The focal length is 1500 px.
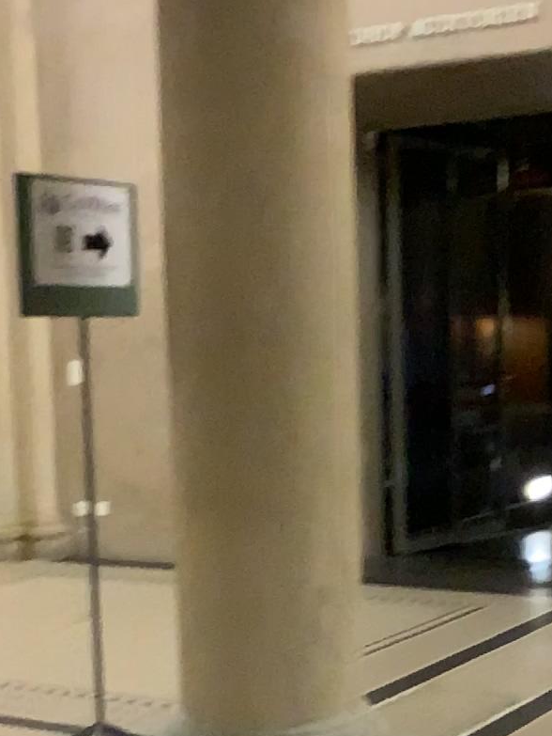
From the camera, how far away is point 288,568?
4056 mm

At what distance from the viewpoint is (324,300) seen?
13.3 ft

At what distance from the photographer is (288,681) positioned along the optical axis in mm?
4081

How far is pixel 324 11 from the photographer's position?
4.05 metres

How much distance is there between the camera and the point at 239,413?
13.2 ft

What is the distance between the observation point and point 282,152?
401cm

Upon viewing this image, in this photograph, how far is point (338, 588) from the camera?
408 centimetres

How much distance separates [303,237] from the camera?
13.2 feet
